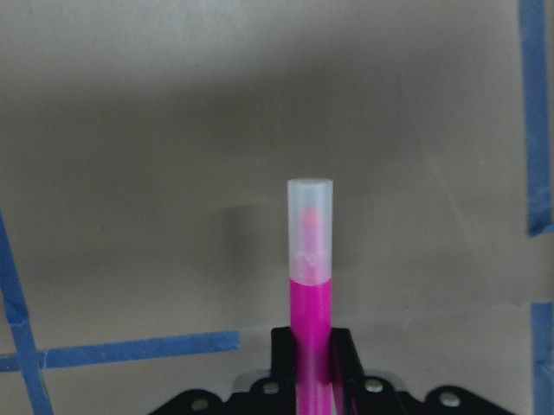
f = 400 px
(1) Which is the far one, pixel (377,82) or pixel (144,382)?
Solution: Pixel (144,382).
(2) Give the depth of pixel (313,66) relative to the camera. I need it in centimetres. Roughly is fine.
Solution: 16 centimeters.
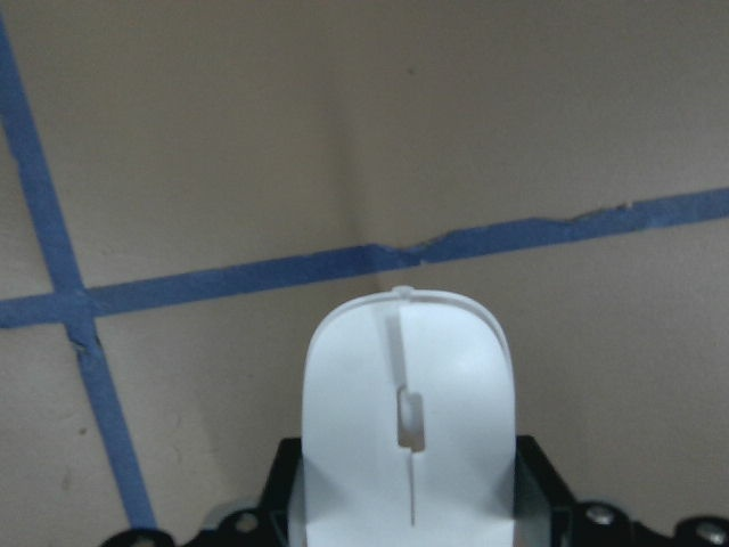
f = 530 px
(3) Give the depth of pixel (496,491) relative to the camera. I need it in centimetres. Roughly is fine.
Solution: 14 centimeters.
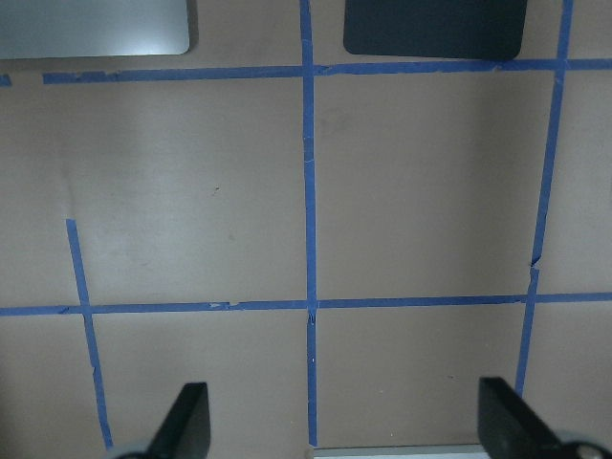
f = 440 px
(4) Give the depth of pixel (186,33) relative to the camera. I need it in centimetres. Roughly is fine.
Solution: 40 centimeters.
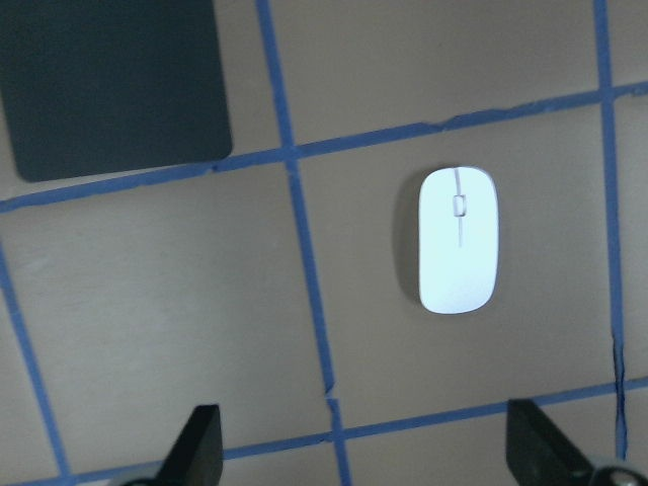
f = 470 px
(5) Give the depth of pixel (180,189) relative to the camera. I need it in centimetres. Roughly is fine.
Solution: 36 centimeters.
